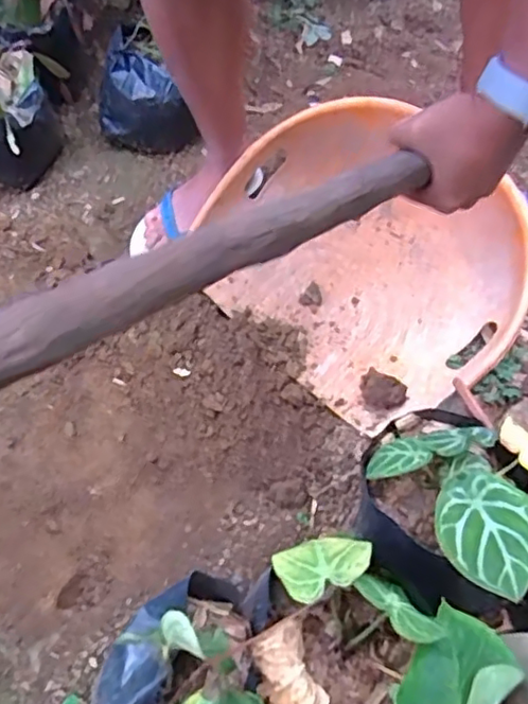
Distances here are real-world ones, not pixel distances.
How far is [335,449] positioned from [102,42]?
0.772 metres

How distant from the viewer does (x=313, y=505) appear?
28.89 inches

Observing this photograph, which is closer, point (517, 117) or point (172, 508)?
point (517, 117)

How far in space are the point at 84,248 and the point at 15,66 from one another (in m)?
0.270

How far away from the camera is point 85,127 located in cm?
98.8

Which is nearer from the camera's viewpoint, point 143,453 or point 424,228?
point 143,453

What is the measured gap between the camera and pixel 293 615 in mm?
558

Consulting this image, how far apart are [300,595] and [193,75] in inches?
20.64

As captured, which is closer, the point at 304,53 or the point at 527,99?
the point at 527,99

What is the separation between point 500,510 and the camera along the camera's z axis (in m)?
0.540

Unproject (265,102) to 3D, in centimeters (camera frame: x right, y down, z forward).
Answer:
(0.3, -43.1, 107.9)

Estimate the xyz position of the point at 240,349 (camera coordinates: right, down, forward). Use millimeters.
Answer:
(-30, -4, 797)

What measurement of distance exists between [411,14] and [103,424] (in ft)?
3.214

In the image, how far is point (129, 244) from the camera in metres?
0.887

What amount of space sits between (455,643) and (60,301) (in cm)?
41.7

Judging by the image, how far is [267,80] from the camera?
1109mm

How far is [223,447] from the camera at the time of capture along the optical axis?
77.5cm

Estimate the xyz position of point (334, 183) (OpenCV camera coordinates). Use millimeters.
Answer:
(50, -120, 449)

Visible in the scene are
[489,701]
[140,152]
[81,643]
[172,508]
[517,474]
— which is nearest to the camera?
[489,701]

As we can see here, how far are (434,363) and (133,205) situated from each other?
0.486 metres

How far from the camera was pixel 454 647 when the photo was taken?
0.523 metres

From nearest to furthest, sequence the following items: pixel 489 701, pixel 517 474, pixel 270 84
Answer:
1. pixel 489 701
2. pixel 517 474
3. pixel 270 84

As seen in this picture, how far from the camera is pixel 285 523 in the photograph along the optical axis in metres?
0.725
